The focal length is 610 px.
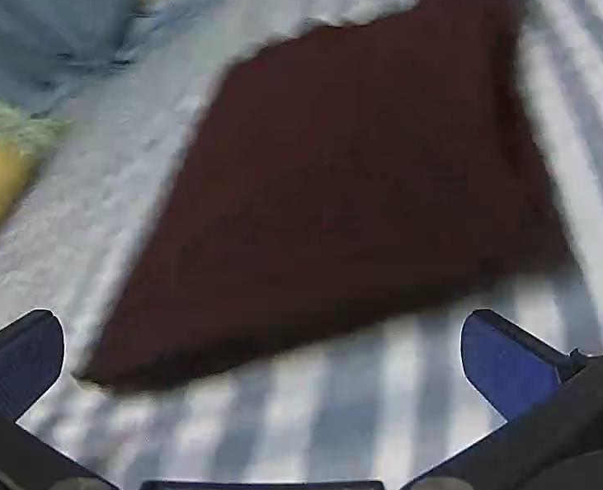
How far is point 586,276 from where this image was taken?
22.0cm

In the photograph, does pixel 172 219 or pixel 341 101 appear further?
pixel 172 219

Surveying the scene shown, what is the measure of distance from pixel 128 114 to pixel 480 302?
815 millimetres

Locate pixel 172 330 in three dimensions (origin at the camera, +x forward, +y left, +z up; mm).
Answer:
(345, 73, -50)

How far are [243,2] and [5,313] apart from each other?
2.242 feet

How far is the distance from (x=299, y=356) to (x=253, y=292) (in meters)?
0.044

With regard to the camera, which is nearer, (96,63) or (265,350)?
(265,350)

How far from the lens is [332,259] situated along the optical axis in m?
0.296

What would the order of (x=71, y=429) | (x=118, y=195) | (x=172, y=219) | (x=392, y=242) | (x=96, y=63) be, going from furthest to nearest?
(x=96, y=63) > (x=118, y=195) > (x=172, y=219) > (x=71, y=429) > (x=392, y=242)

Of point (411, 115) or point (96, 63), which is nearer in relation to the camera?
point (411, 115)

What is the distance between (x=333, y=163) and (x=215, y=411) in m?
0.156

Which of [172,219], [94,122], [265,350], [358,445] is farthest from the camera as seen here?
[94,122]

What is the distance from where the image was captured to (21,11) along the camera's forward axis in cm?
137.1

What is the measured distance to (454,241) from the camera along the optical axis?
0.252 metres

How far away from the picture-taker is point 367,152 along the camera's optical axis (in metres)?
0.340

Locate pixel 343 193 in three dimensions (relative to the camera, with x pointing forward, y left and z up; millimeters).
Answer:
(326, -22, 27)

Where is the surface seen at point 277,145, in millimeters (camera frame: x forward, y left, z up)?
(438, 17, 71)

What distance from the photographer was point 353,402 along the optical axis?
0.835 ft

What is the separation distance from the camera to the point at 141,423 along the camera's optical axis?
1.107ft

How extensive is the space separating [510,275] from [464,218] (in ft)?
0.102

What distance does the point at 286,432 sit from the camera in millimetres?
265

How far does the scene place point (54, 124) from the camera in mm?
1248

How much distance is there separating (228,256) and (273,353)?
7.8 centimetres
